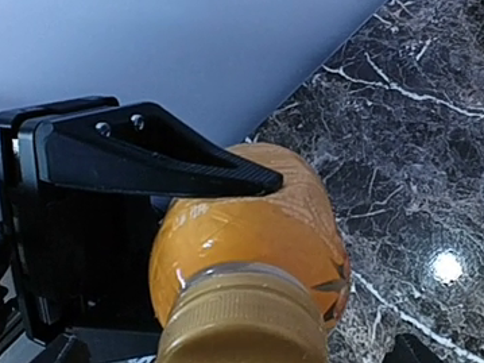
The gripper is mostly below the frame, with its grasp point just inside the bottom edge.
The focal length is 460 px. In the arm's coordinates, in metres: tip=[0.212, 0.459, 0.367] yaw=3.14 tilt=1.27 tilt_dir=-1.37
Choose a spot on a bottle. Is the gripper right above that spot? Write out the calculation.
Bottle: pixel (251, 273)
Going straight down, the gripper lands at: (238, 361)
Gap right in the image ≈ 0.005 m
Gap up in the image ≈ 0.020 m
Image right, in the arm's axes = (cos(yaw), sin(yaw)) = (cos(3.14), sin(3.14)) = (-1.000, 0.002)
Image up, in the arm's axes = (-sin(yaw), cos(yaw)) = (-0.002, -1.000)
Move = gap right × image right + gap up × image up = 0.005 × (-1.000, 0.002) + 0.020 × (-0.002, -1.000) = (-0.005, -0.020) m
Target = tip + move = (0.212, 0.459) + (-0.005, -0.020) = (0.207, 0.439) m
Distance to move = √((-0.005)² + (-0.020)²) = 0.021 m
Lined up (within 0.02 m)? 0.021 ≥ 0.02, so no
